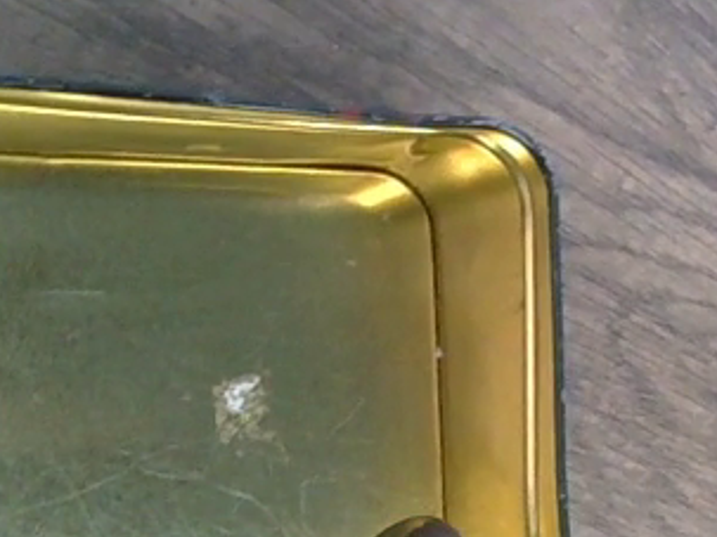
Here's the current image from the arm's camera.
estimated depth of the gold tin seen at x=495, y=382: 17.5 centimeters
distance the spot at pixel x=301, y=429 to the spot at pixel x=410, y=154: 6.0 centimeters
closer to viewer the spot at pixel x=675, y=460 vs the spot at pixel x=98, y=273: The spot at pixel x=98, y=273
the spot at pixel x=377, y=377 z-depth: 19.7 centimeters
